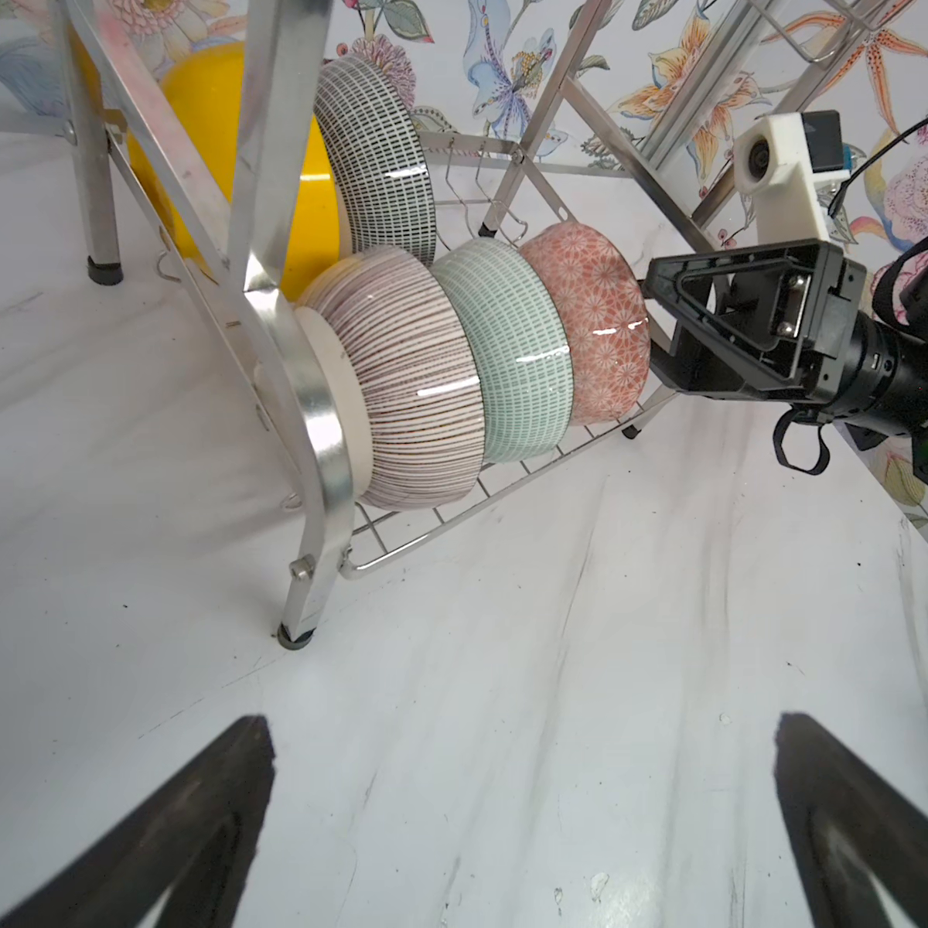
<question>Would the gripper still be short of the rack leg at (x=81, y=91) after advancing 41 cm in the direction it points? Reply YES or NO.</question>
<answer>NO</answer>
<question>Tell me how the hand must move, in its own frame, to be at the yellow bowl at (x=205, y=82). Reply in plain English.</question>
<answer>12.9 cm to the left, 11.8 cm up and 19.6 cm forward to get there.</answer>
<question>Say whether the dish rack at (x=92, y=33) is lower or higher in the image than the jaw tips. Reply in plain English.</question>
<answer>The dish rack at (x=92, y=33) is higher in the image.</answer>
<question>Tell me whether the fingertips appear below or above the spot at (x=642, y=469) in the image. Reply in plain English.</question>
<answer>In the image, the fingertips are below the spot at (x=642, y=469).</answer>
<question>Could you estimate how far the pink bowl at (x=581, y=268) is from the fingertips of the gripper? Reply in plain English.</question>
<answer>About 22.7 cm from the pink bowl at (x=581, y=268).</answer>
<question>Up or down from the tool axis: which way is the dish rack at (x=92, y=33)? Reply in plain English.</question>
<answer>In gripper coordinates, pointing straight at the dish rack at (x=92, y=33) requires the gripper to move up.</answer>
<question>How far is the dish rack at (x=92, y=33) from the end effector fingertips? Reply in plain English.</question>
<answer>My estimate: 25.8 cm.</answer>
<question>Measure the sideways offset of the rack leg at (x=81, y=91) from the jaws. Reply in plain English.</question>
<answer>Around 19.3 cm to the left.</answer>
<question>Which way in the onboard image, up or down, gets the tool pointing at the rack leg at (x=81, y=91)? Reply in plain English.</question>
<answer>Up in the wrist-cam view.</answer>
